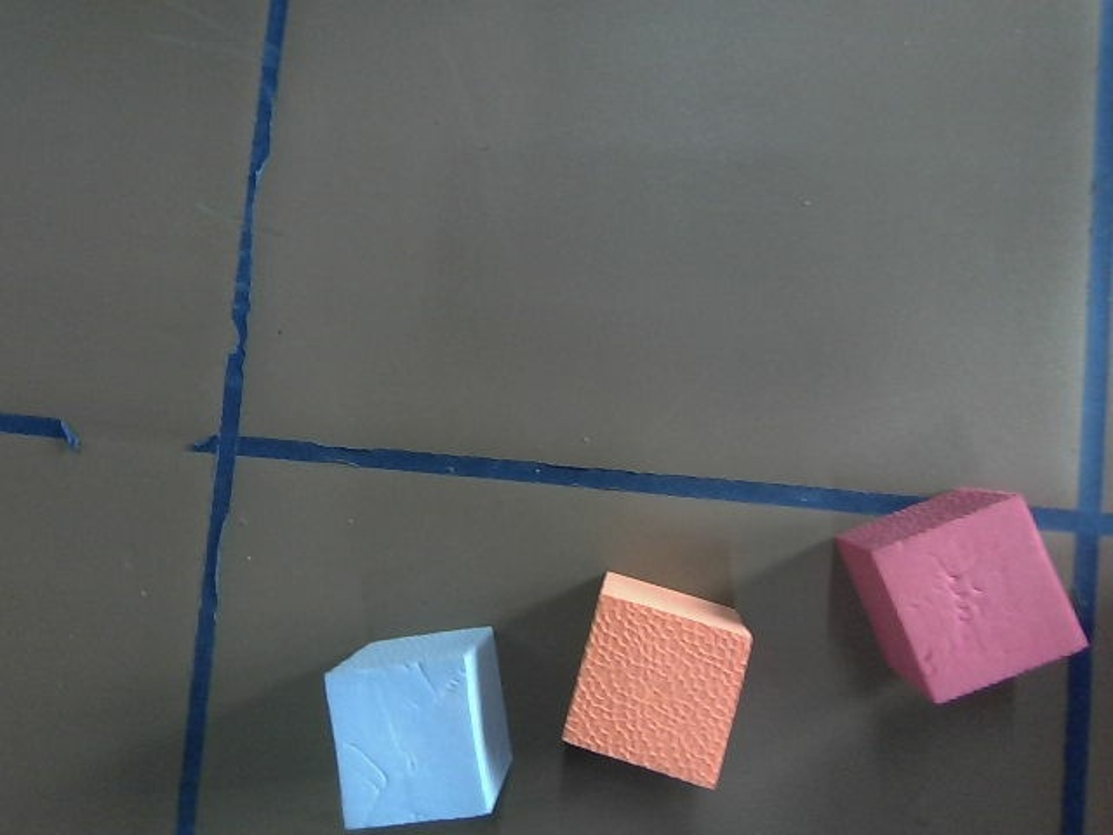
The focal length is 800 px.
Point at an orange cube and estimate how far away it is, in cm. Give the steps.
Pixel: (666, 656)
Edge pixels: (582, 659), (737, 700)
Span in pixels = sqrt((737 - 582)^2 + (700 - 659)^2) = 160 px
Physical span: about 6.1 cm
Depth = focal length * physical span / span in pixels = 800 * 6.1 / 160 = 30.5 cm
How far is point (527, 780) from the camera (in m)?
0.37
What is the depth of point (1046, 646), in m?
0.30
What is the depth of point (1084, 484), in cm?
35.5
